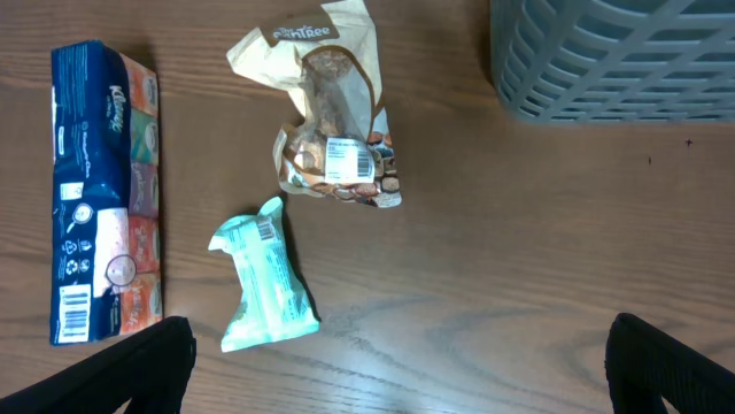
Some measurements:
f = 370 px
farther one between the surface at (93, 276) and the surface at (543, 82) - the surface at (93, 276)
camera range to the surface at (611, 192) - 34 cm
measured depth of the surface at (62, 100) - 33 cm
